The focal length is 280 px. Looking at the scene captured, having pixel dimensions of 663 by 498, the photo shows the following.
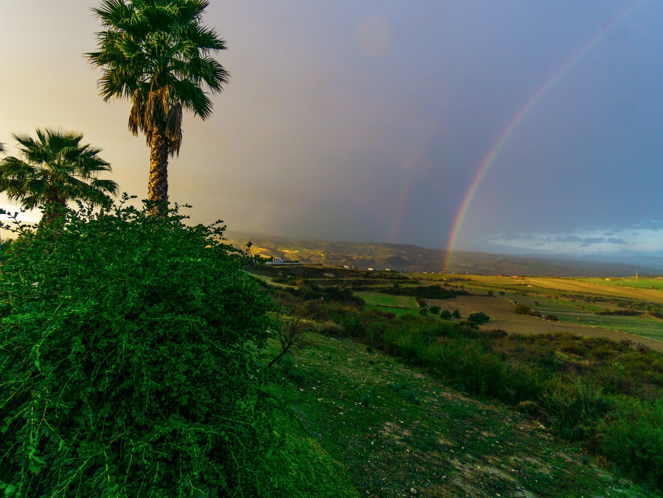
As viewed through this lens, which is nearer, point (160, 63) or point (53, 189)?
point (160, 63)

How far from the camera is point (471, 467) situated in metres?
5.15

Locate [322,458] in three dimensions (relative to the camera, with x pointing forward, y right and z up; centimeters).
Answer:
(373, -12, -282)

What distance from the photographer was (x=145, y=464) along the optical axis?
1375 mm

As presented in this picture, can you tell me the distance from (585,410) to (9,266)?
12.6 m

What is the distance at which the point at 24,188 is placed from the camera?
1486 centimetres

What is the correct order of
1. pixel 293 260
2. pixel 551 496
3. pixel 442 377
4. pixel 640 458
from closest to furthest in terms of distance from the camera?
pixel 551 496
pixel 640 458
pixel 442 377
pixel 293 260

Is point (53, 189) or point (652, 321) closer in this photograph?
point (53, 189)

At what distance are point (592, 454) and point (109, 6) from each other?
1870 centimetres

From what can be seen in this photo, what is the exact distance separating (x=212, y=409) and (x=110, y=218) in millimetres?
2120

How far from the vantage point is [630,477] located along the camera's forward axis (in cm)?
598

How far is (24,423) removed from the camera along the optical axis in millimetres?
1591

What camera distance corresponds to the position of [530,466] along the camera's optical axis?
5647 millimetres

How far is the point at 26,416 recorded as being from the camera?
4.31 feet

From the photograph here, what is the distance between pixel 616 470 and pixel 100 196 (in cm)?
1065

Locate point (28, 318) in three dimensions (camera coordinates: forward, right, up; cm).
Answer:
(136, -149, -35)

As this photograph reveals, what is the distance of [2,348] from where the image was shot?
1398 mm

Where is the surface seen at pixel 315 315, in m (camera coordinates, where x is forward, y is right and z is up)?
(21.61, -1.27, -5.24)

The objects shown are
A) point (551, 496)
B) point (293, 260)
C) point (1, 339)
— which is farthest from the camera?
point (293, 260)

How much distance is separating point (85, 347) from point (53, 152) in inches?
818

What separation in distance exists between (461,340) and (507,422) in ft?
23.9

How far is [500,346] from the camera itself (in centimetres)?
1704

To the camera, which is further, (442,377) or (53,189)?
(53,189)
